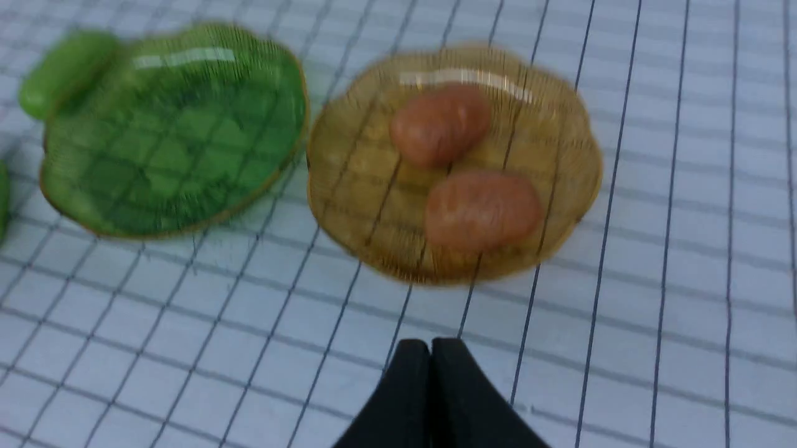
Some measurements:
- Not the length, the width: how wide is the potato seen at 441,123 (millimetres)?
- I'd say 64 millimetres.
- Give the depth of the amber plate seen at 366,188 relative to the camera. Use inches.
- Maybe 20.6 inches.
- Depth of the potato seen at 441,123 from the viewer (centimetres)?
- Its depth is about 48.2 centimetres.
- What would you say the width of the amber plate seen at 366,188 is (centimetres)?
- 25.3 centimetres
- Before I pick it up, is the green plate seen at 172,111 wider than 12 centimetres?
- Yes.
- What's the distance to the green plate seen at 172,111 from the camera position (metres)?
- Maybe 0.596 metres.
